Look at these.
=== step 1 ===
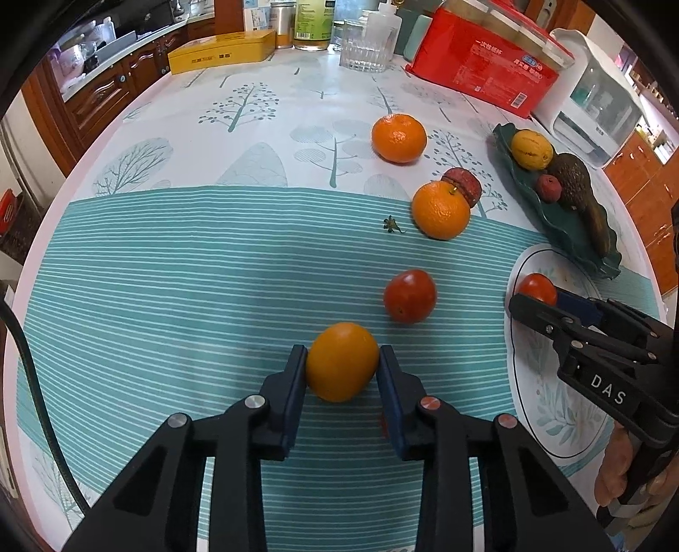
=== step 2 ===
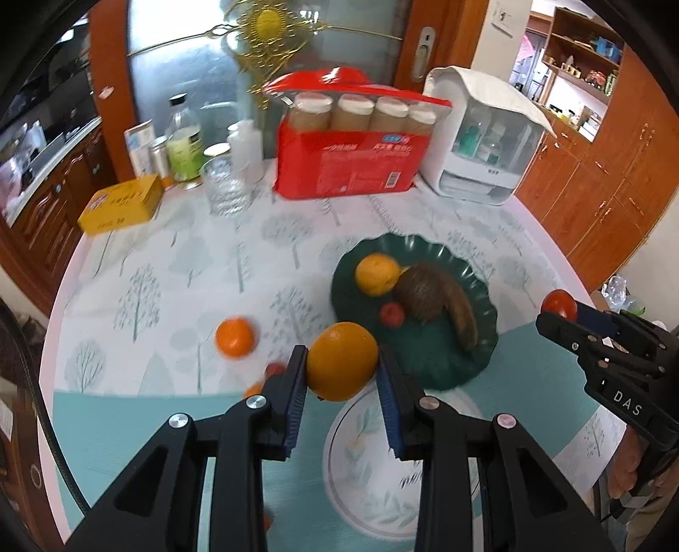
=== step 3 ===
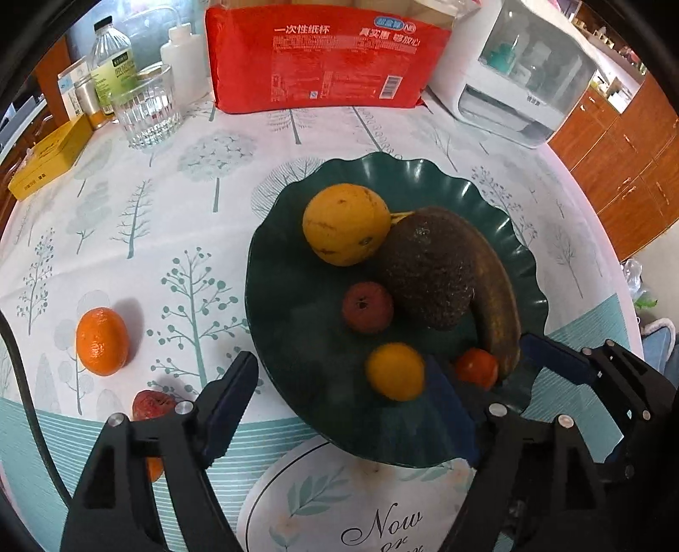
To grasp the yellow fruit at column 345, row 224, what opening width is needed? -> approx. 5.2 cm
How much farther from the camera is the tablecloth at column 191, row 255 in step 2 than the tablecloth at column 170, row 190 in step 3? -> 15.8 cm
